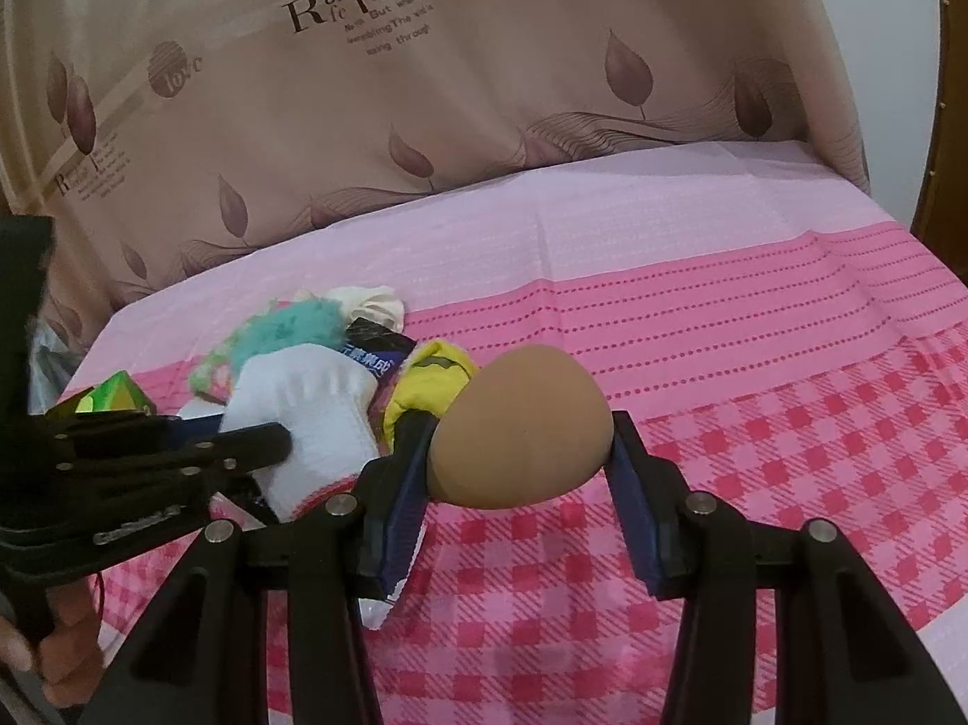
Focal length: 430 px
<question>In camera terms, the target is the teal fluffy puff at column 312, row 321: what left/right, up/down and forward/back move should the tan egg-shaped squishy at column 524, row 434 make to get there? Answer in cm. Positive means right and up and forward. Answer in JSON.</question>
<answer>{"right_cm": -13.5, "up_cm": 2.1, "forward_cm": 15.7}</answer>
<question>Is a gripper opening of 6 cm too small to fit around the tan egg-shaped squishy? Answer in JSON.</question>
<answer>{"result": false}</answer>
